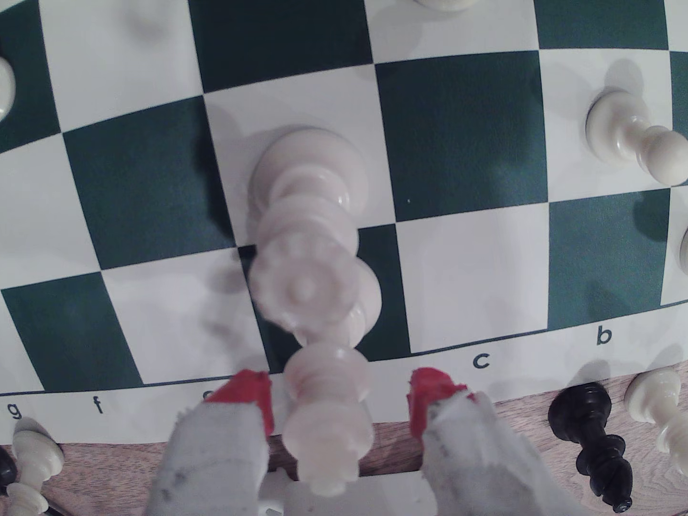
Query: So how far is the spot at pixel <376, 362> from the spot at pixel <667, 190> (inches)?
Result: 3.6 inches
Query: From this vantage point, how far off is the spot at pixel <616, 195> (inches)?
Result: 5.2 inches
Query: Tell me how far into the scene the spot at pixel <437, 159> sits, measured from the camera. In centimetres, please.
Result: 12.8 centimetres
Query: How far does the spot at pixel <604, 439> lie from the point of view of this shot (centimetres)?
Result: 14.1 centimetres
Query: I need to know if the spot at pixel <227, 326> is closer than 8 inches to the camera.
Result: yes
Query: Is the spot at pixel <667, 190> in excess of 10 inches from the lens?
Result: no
